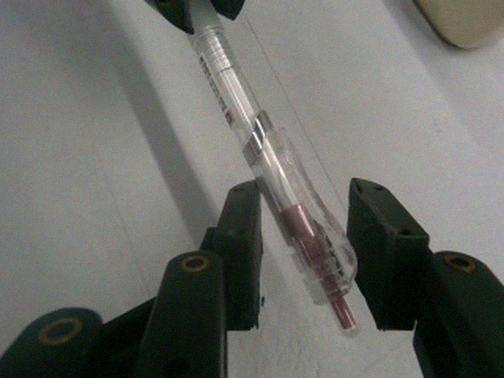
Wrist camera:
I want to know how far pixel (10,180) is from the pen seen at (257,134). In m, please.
0.096 m
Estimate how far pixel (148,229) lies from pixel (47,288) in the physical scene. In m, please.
0.037 m
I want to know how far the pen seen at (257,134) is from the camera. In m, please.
0.083 m
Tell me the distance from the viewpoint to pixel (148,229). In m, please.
0.133 m
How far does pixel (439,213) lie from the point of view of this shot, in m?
0.177 m
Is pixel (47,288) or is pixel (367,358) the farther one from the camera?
pixel (367,358)
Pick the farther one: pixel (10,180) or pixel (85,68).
pixel (85,68)
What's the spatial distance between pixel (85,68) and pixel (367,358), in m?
0.169 m
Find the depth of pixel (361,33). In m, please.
0.207 m
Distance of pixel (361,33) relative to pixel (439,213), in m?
0.118 m
